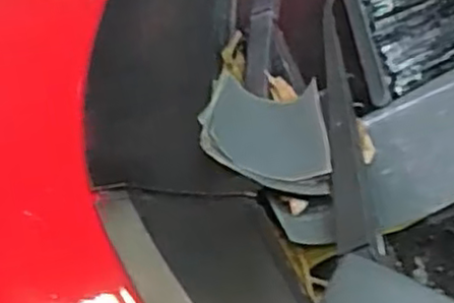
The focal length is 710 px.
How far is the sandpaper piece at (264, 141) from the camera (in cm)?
65.4
